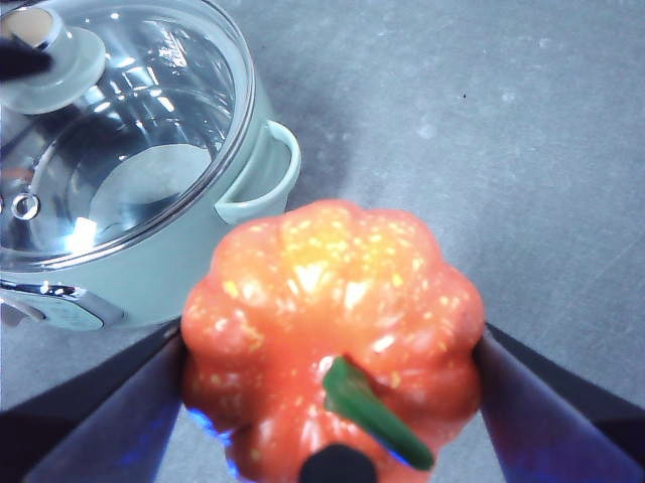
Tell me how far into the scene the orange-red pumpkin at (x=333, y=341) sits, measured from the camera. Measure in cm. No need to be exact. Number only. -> 10
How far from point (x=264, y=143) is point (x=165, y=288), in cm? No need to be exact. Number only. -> 12
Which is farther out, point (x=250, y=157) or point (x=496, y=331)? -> point (x=250, y=157)
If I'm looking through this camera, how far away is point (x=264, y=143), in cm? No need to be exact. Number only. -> 30
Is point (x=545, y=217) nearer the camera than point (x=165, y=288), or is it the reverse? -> point (x=165, y=288)
